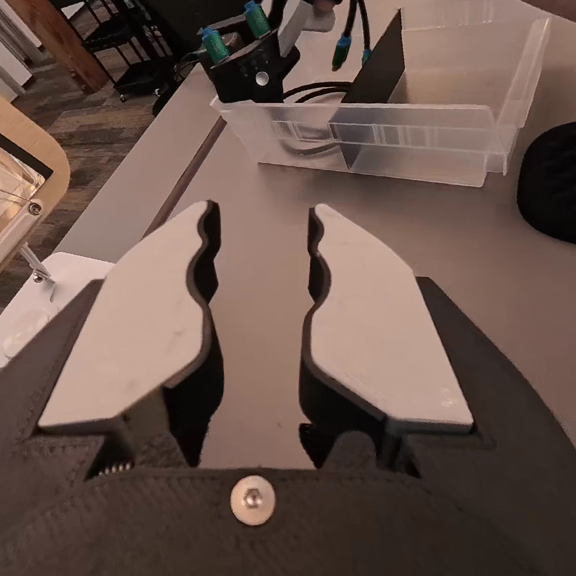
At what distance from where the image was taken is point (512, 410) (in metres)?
0.07

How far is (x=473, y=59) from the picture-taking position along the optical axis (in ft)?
1.40

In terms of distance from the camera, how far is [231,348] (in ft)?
1.19

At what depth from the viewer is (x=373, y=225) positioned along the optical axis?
1.234 feet

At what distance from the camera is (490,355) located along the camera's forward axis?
8.0 centimetres

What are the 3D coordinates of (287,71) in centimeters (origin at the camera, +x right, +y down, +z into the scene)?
(-0.2, -24.3, 39.2)

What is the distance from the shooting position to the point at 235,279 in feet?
1.31

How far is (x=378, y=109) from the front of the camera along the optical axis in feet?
1.01

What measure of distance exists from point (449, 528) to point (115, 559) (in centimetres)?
4.0

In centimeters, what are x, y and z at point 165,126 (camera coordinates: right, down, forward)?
(-21.4, -28.5, 61.3)

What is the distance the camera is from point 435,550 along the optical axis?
52 millimetres

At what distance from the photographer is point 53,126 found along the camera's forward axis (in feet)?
8.58

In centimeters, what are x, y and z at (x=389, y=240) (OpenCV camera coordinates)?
(9.3, -5.0, 36.2)
